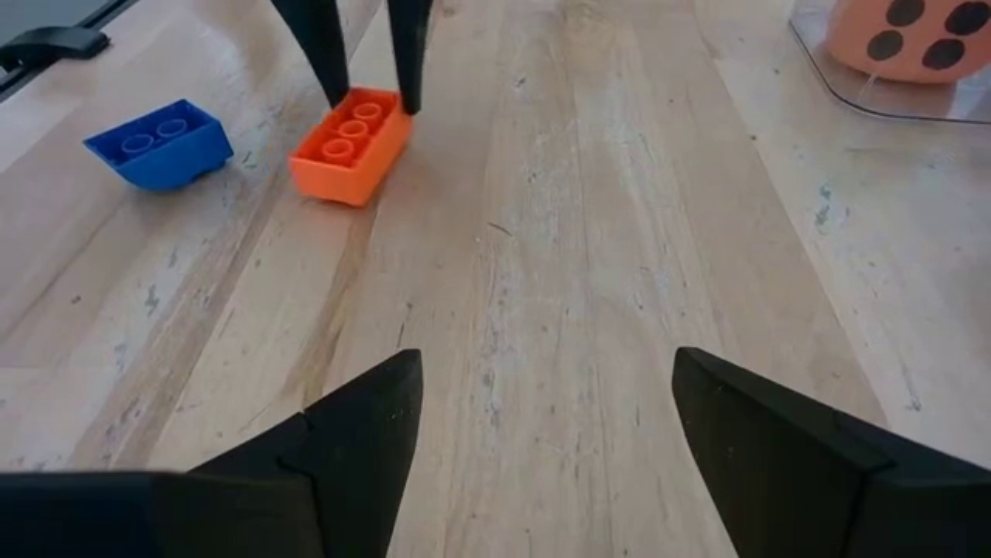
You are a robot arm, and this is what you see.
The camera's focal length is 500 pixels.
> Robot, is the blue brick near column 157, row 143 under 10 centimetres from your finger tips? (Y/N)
N.
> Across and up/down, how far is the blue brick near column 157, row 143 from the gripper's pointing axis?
16.3 centimetres to the left, 3.6 centimetres up.
